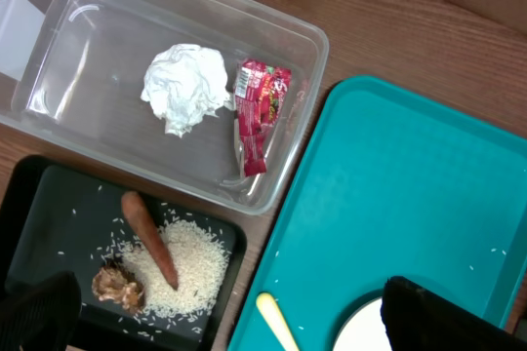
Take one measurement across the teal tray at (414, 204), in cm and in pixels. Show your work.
Real span ≈ 30.4 cm
Edge pixels: (284, 206), (514, 295)
Span in the image = √((514 - 284)² + (295 - 206)²) = 247 px
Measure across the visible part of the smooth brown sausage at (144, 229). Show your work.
Real span ≈ 12.6 cm
Edge pixels: (126, 193), (175, 289)
Span in the image = √((175 - 126)² + (289 - 193)²) = 108 px
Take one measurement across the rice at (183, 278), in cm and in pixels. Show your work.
Real span ≈ 11.1 cm
Edge pixels: (162, 228), (197, 312)
Span in the image = √((197 - 162)² + (312 - 228)²) = 91 px
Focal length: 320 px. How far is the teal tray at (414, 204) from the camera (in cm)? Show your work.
Depth = focal length · real span / span in the image = 320 · 30.4 / 247 = 39.4 cm
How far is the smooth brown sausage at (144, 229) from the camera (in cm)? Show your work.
Depth = focal length · real span / span in the image = 320 · 12.6 / 108 = 37.3 cm
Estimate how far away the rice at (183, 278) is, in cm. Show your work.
Depth = focal length · real span / span in the image = 320 · 11.1 / 91 = 39.0 cm
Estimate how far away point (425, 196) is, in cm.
39.7
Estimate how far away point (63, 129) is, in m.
0.383
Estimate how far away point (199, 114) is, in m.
0.356
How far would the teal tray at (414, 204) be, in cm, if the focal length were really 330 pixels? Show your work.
Depth = focal length · real span / span in the image = 330 · 30.4 / 247 = 40.6 cm
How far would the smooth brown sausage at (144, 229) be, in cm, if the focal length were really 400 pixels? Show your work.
Depth = focal length · real span / span in the image = 400 · 12.6 / 108 = 46.7 cm
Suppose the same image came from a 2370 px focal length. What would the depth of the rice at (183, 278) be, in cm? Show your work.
Depth = focal length · real span / span in the image = 2370 · 11.1 / 91 = 289.1 cm
